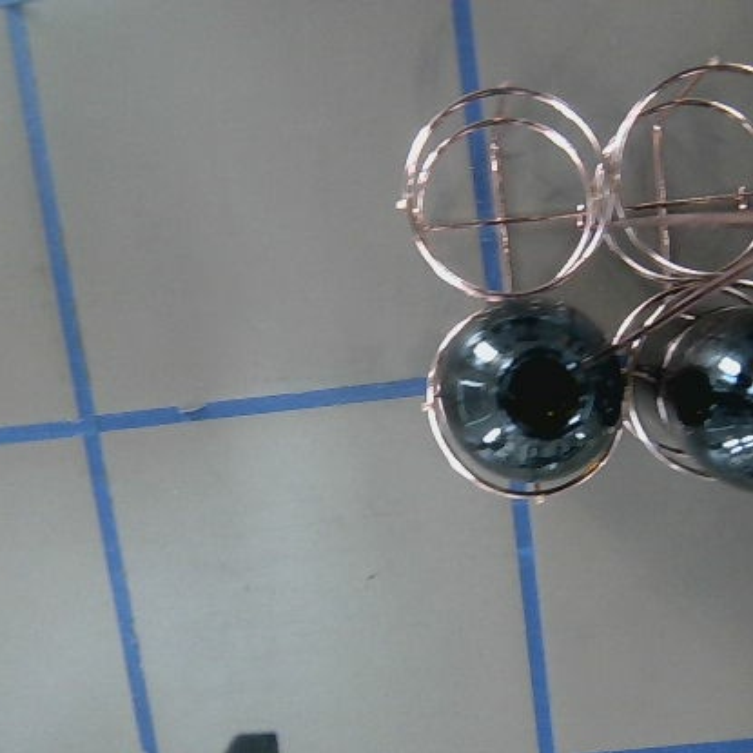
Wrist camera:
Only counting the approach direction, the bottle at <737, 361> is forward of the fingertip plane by 15.8 centimeters.
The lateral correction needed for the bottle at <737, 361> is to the right.
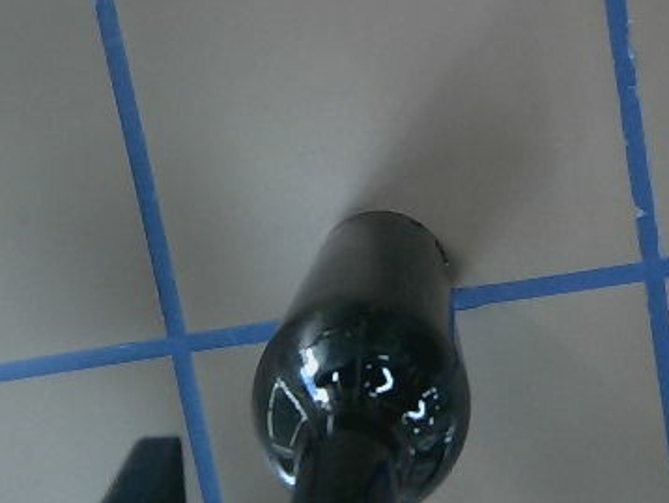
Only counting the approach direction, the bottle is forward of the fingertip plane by 8.7 centimeters.
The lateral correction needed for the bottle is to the left.
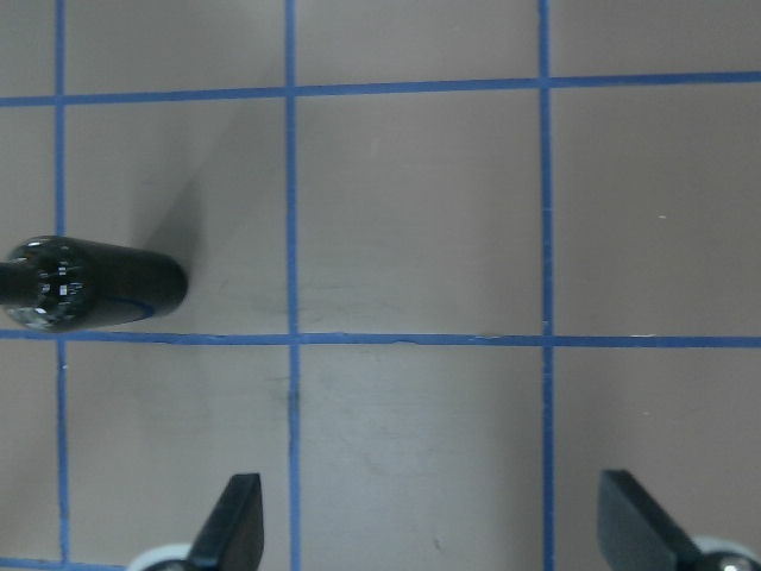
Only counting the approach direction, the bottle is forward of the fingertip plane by 22.3 centimeters.
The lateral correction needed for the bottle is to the left.
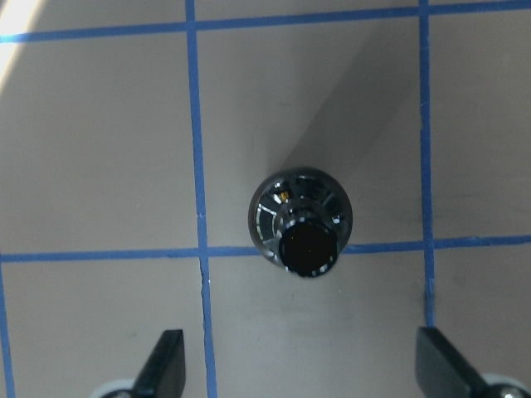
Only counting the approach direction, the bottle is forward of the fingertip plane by 5.8 centimeters.
